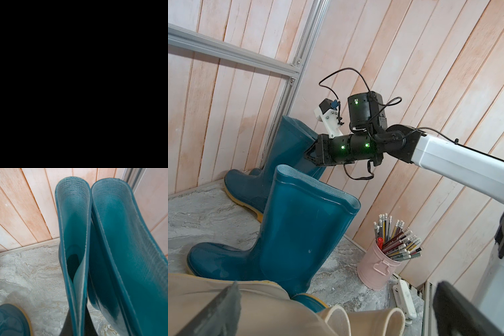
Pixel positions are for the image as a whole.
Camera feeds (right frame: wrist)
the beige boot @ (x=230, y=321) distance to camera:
85 mm.
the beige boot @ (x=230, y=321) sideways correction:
Left 41 mm.
